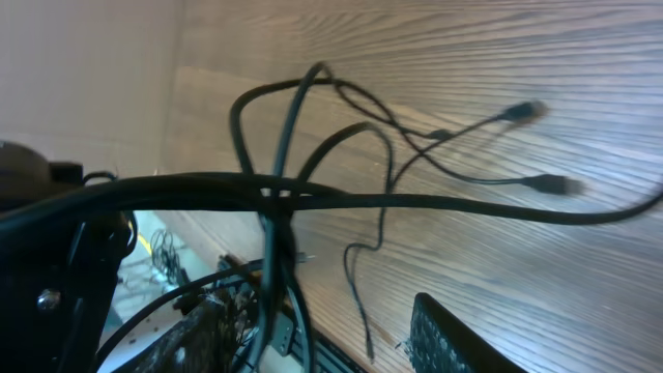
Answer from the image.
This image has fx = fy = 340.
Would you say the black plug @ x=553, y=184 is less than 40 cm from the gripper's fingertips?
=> yes
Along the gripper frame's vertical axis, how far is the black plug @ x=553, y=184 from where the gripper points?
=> 6.7 cm down
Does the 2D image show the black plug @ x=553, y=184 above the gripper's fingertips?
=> yes
